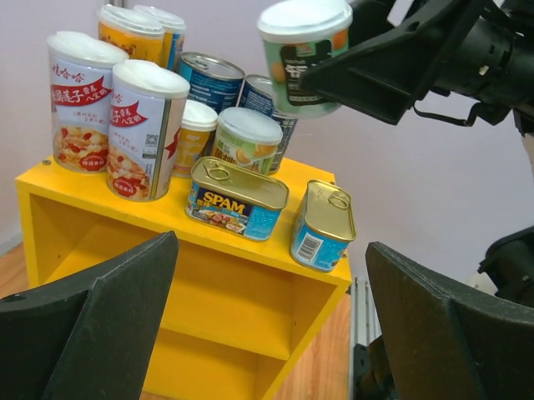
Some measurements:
the Spam tin near 234,199 measured width	9 centimeters
